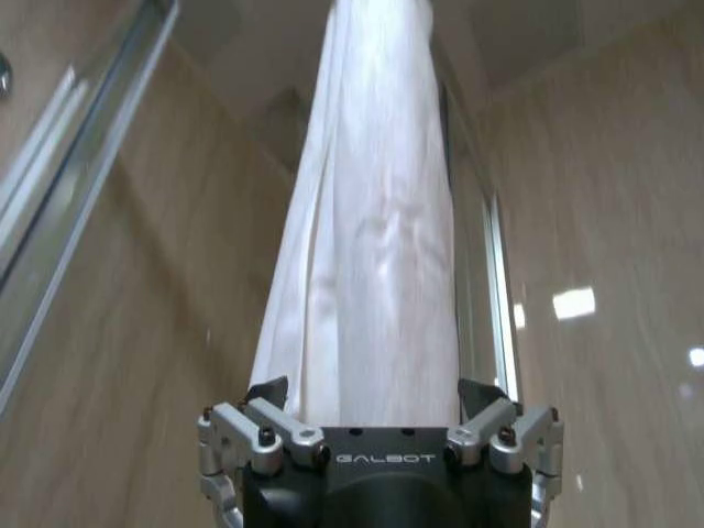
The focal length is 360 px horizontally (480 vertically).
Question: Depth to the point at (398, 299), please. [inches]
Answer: 11.2 inches

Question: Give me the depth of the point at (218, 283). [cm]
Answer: 118.5 centimetres

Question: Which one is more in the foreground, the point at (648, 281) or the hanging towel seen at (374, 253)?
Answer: The hanging towel seen at (374, 253)

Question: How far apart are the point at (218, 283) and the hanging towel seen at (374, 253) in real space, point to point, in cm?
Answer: 99.6 centimetres

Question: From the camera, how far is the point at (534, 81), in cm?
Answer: 115.8 centimetres

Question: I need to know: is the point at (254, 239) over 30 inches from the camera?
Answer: Yes

